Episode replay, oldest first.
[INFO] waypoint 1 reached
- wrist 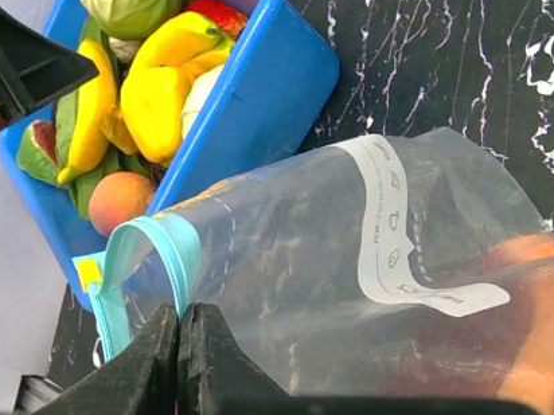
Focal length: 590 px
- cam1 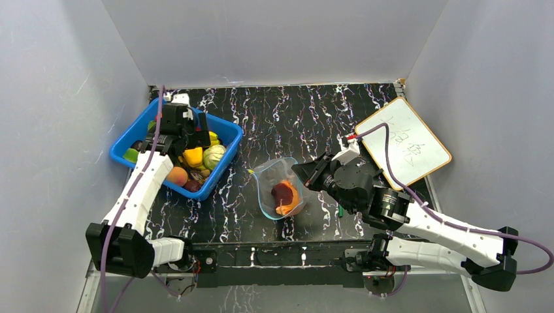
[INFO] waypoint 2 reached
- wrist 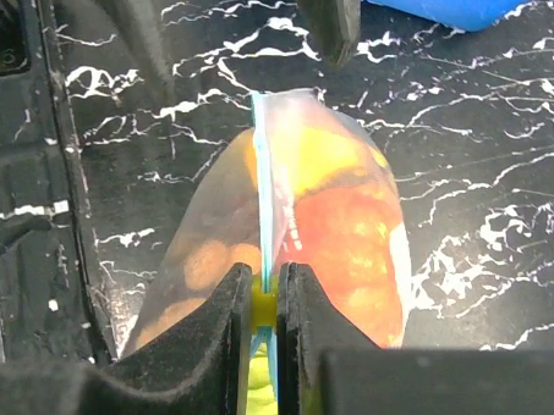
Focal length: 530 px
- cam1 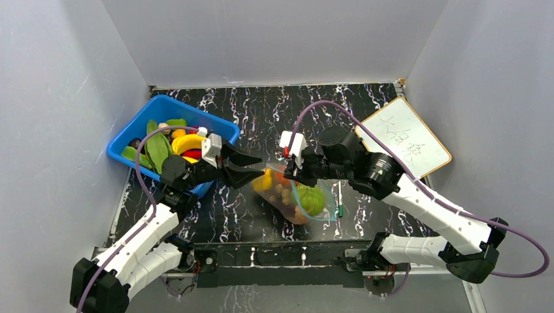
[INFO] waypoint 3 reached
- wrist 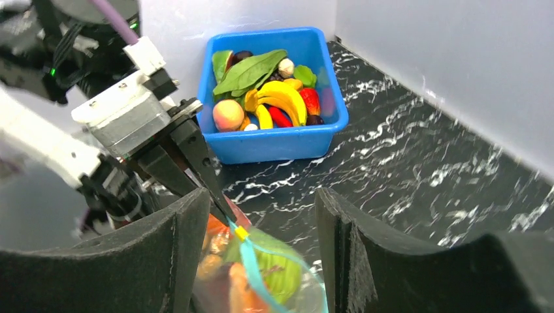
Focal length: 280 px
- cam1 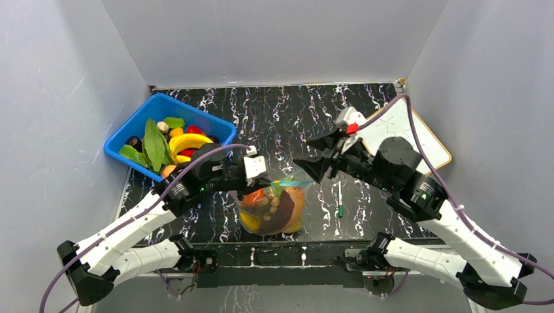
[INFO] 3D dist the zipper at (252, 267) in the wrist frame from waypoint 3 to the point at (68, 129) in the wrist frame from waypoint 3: 71.5 centimetres.
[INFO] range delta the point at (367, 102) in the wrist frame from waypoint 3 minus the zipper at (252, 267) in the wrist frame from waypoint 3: 48.2 centimetres.
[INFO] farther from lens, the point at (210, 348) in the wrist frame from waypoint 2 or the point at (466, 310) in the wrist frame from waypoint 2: The point at (466, 310) in the wrist frame from waypoint 2.
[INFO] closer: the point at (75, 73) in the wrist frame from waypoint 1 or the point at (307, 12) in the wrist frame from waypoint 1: The point at (75, 73) in the wrist frame from waypoint 1.
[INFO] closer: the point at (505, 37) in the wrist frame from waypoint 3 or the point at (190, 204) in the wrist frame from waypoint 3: The point at (190, 204) in the wrist frame from waypoint 3.
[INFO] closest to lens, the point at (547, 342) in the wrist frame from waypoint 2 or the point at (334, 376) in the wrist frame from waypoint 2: The point at (334, 376) in the wrist frame from waypoint 2.
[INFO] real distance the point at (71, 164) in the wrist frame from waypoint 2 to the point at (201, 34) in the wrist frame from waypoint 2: 15.1 centimetres.
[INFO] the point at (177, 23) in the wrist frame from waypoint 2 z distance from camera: 45.1 centimetres.
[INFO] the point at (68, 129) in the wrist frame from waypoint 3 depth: 72.5 centimetres.
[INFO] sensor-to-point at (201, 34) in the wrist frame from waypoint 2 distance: 45.1 centimetres.
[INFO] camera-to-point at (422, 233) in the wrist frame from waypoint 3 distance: 52.0 centimetres.
